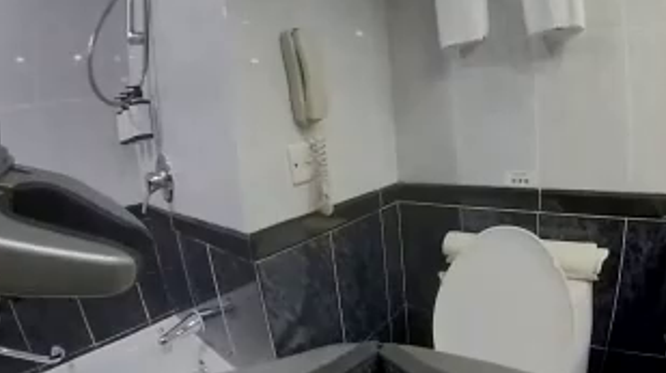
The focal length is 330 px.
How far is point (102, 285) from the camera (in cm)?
13.0
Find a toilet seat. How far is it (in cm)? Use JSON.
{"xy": [505, 294], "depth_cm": 71.8}
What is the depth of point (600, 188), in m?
0.73
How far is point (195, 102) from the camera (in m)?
0.69
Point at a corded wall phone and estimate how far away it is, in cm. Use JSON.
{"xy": [300, 50], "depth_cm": 66.5}
